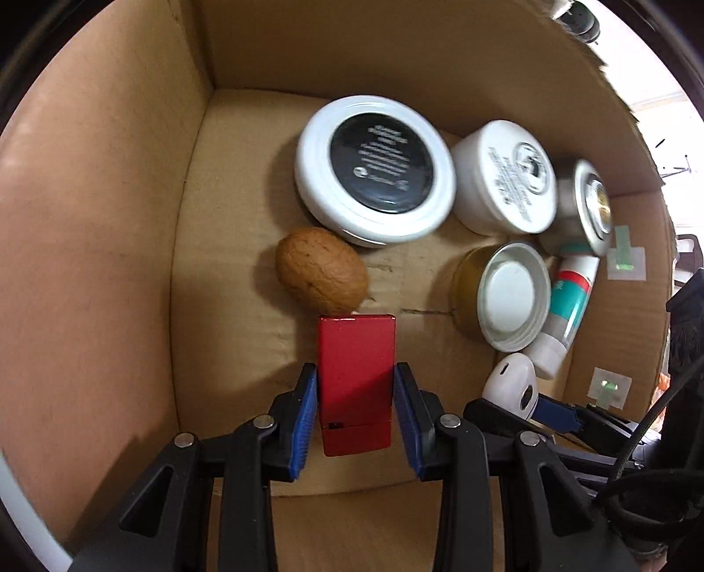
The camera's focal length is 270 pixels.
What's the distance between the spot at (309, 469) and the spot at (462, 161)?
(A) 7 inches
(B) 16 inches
A
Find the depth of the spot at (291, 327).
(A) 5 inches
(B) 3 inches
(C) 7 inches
A
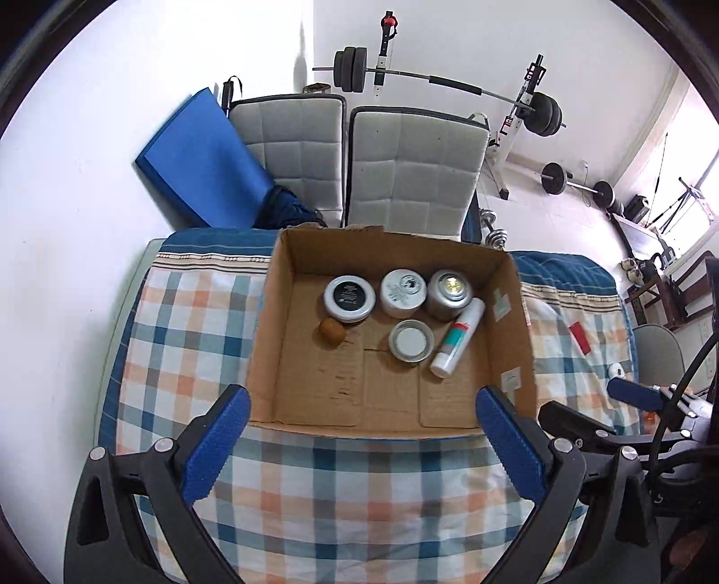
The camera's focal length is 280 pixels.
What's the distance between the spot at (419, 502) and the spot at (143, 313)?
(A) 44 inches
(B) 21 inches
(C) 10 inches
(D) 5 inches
B
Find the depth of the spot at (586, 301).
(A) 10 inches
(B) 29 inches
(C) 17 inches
C
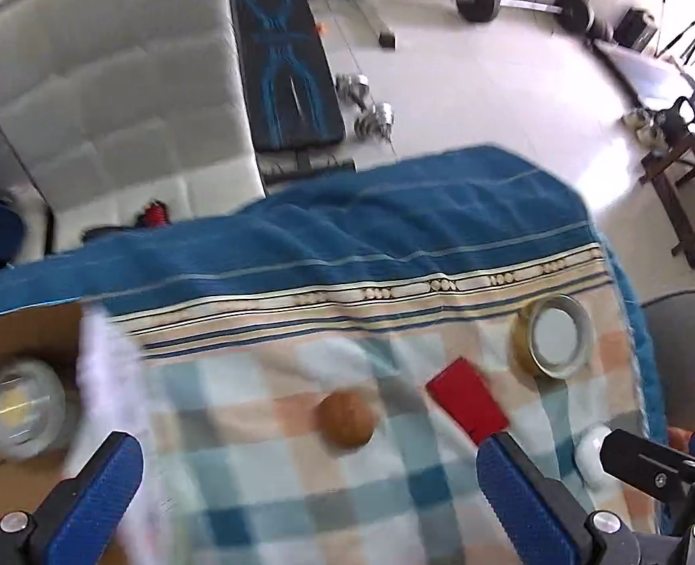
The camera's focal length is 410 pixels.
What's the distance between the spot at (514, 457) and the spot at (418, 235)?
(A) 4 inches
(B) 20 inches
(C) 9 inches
C
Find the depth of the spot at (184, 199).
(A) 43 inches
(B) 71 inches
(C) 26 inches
C
